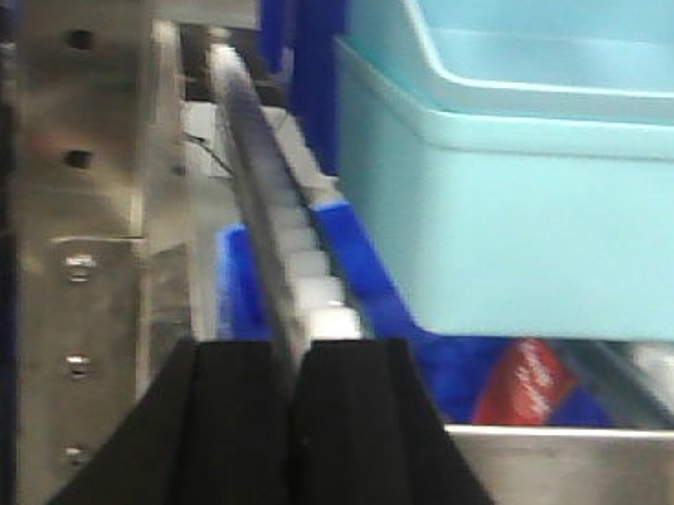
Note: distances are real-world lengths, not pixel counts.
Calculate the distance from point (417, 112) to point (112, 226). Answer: Close to 13.5 centimeters.
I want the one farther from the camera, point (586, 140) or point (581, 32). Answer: point (581, 32)
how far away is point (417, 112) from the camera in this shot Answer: Maybe 38.3 centimeters.
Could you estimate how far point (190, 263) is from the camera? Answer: 38.2 centimeters.
